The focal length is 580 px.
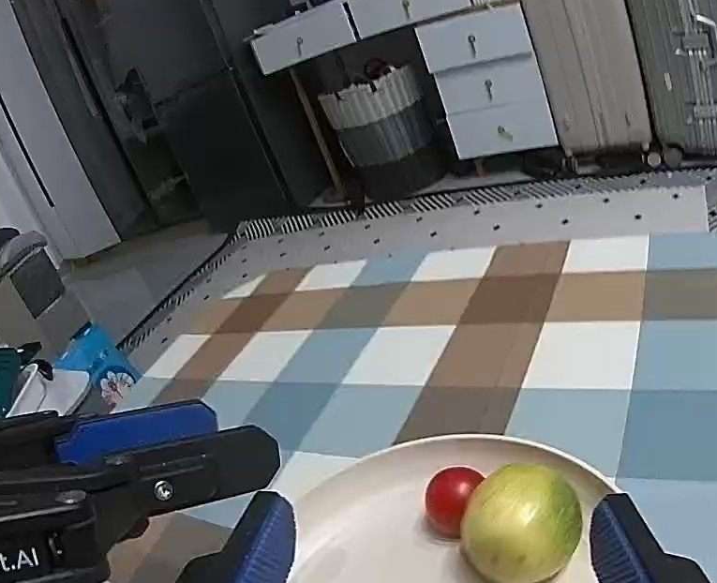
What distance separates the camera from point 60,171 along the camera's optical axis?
117.57 inches

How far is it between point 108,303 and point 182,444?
8.419 ft

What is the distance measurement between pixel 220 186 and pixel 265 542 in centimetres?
239.9

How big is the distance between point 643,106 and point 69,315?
190.5 centimetres

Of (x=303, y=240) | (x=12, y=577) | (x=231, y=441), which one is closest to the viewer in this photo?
(x=12, y=577)

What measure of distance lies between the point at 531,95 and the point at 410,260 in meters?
1.340

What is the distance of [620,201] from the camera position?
142.1 centimetres

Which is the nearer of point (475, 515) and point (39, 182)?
point (475, 515)

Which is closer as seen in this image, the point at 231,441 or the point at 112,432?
the point at 231,441

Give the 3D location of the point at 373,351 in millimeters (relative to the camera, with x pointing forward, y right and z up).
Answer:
(416, 11, -44)

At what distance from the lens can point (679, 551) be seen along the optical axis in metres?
0.193

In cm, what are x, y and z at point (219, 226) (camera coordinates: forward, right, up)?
(252.3, -62.3, 29.8)

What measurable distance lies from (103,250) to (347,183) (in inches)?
70.56

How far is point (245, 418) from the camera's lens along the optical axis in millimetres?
406

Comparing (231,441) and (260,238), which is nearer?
(231,441)

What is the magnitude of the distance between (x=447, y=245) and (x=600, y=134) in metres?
0.599

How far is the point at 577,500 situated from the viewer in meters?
0.203

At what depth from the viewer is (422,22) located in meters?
1.670

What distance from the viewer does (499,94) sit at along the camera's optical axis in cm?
168.9

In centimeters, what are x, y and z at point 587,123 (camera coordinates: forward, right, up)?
(159.5, 67.0, 52.6)

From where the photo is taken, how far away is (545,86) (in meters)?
1.606

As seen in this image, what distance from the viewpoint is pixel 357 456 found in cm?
32.7

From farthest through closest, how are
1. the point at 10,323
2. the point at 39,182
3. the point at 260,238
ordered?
1. the point at 39,182
2. the point at 260,238
3. the point at 10,323
